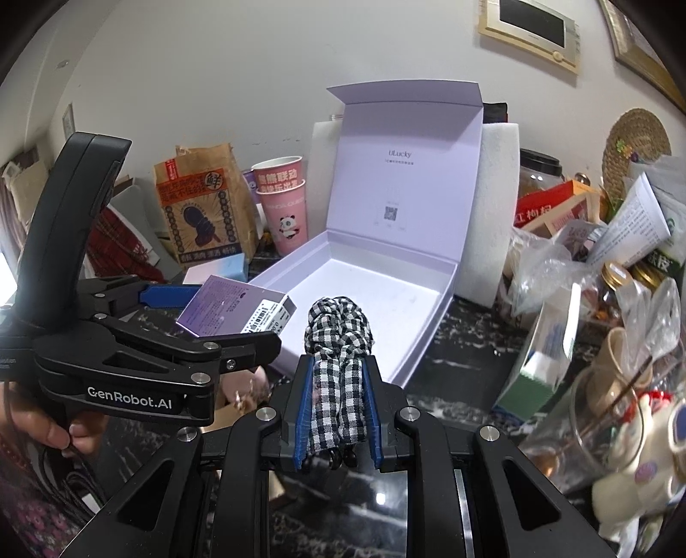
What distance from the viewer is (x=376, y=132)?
345mm

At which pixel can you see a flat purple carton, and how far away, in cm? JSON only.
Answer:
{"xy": [227, 311], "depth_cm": 16.4}

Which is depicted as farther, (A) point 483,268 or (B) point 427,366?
(A) point 483,268

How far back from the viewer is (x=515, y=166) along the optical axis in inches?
9.37

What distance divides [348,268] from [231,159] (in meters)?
0.278

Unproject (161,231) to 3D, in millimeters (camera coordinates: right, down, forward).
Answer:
(-855, -299, 1048)

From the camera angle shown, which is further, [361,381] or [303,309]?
[303,309]

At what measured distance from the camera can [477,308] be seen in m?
0.338

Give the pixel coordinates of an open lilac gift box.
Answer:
(446,279)

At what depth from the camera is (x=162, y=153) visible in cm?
77.1

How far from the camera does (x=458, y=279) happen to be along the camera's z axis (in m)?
0.341

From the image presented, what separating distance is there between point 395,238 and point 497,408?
0.263 meters

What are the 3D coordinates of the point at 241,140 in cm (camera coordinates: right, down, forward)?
(-28.6, -44.9, 64.6)

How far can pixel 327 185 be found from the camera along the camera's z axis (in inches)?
16.64

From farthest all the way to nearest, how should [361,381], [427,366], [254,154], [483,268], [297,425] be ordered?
1. [254,154]
2. [483,268]
3. [427,366]
4. [361,381]
5. [297,425]

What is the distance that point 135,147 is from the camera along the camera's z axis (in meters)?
0.798

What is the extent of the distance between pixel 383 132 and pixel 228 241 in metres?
0.325

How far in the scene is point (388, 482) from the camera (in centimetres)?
18.4

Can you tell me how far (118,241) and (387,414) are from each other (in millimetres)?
1096
